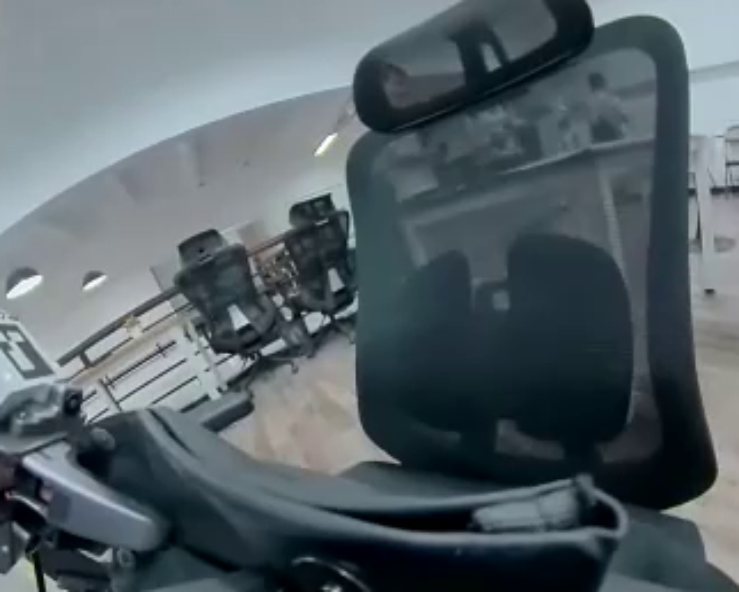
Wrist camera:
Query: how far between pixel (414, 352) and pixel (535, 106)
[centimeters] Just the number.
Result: 35.1
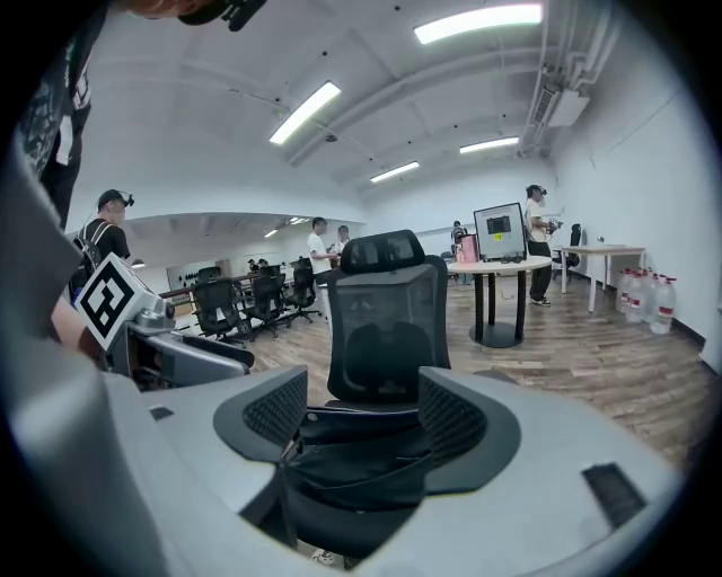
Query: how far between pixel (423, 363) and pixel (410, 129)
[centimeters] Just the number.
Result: 415.3
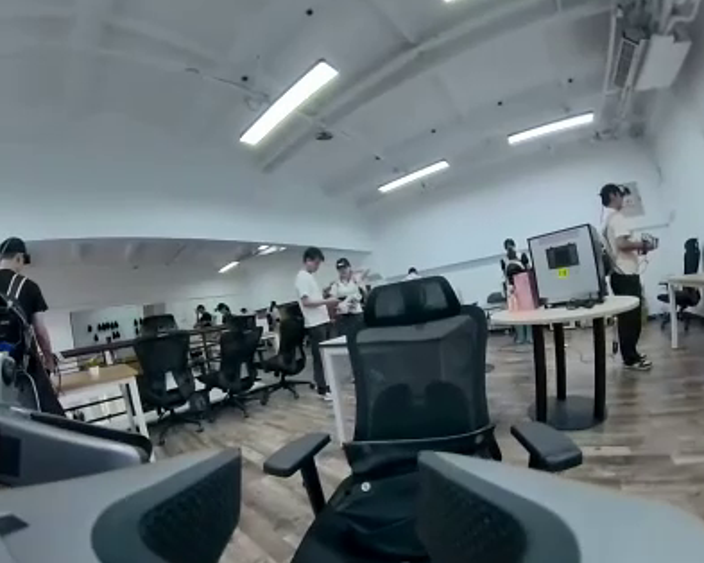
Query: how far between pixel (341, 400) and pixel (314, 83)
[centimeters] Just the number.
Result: 247.5
